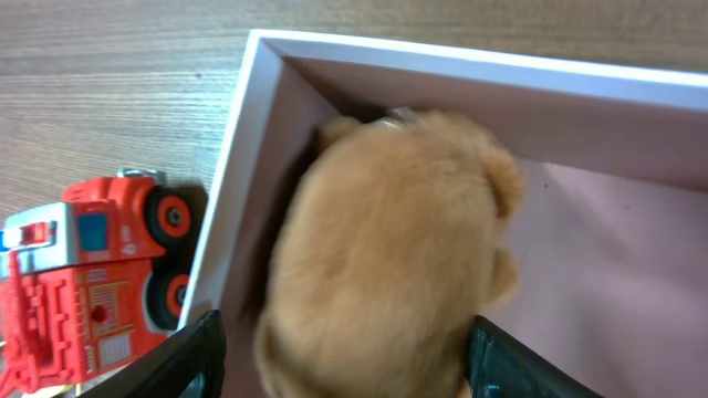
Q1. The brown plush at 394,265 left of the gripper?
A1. Nope.

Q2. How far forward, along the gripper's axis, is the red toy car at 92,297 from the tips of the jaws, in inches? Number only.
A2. 1.8

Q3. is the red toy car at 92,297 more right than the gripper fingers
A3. Nope.

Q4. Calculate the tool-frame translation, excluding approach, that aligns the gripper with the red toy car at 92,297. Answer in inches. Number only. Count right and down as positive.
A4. -4.2, 1.1

